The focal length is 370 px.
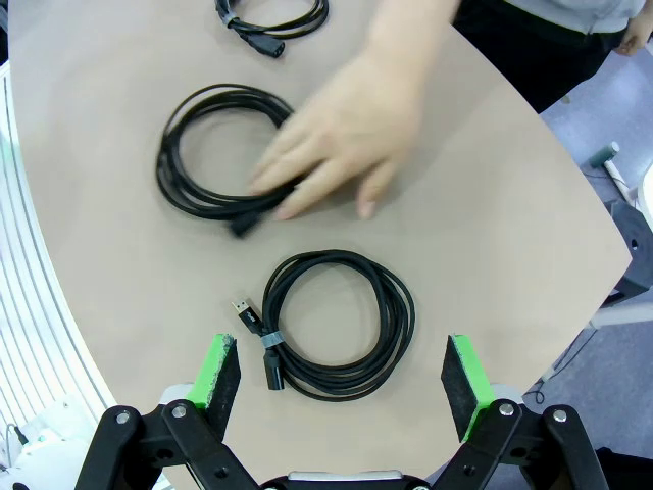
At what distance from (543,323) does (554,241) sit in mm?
95

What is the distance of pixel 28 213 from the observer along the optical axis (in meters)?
0.49

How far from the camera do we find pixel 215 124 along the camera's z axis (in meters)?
0.38

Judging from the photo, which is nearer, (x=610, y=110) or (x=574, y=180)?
(x=574, y=180)

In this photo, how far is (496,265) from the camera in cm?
35.8

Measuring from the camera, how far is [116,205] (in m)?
0.35

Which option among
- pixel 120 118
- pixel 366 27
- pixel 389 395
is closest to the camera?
pixel 389 395

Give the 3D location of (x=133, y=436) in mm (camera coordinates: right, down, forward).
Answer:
(-49, 46, 76)

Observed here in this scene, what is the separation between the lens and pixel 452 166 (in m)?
0.38

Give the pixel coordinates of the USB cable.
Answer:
(337, 263)

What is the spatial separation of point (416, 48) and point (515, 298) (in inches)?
10.45

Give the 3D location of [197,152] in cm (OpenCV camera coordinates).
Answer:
(-14.0, -10.8, 37.0)

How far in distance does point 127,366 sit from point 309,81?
1.209 feet

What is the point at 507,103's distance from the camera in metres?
0.41

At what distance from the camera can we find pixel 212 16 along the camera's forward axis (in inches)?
16.45

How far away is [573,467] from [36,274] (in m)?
0.68

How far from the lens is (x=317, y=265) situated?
350 millimetres

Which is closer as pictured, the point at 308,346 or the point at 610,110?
the point at 308,346
